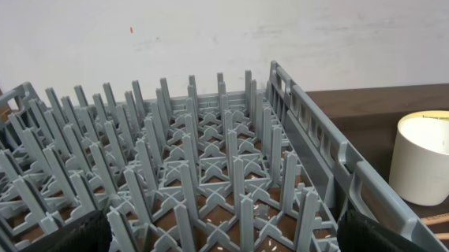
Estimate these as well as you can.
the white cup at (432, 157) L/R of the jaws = right
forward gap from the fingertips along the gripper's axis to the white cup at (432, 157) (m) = 0.15
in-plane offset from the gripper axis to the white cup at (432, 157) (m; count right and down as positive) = 0.22, 0.06
